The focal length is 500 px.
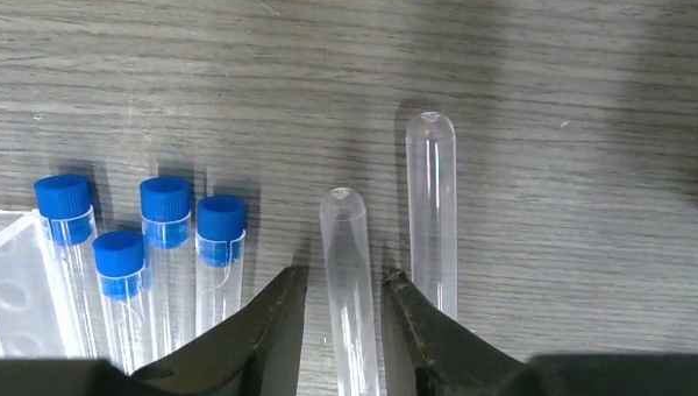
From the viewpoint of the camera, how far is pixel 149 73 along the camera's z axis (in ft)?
0.42

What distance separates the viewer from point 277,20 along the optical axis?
123 millimetres

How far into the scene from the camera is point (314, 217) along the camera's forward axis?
143 millimetres

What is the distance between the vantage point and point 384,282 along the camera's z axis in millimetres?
140

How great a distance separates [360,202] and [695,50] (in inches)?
3.59

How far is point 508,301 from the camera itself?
0.15 metres

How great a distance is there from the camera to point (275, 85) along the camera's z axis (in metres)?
0.13

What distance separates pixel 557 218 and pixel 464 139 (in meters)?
0.04

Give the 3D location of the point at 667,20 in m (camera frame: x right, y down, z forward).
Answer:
(0.076, -0.042, 0.121)

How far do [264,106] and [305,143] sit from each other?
14mm

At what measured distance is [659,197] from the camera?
5.43 inches

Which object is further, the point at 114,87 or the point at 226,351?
the point at 114,87

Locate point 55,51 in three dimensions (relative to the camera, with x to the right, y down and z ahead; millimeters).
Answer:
(-73, -36, 126)

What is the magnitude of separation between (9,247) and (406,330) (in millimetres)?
104

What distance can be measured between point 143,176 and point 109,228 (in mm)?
20

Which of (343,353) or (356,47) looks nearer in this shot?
(356,47)

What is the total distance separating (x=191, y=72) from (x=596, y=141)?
106 mm

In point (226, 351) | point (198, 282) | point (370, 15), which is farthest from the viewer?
point (198, 282)

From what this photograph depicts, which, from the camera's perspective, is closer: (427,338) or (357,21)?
(427,338)

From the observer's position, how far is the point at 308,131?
0.13 metres

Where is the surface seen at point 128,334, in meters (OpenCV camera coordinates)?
(-0.068, 0.042, 0.153)

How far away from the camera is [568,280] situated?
0.488ft

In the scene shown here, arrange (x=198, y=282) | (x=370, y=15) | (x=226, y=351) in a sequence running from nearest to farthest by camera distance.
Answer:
1. (x=226, y=351)
2. (x=370, y=15)
3. (x=198, y=282)
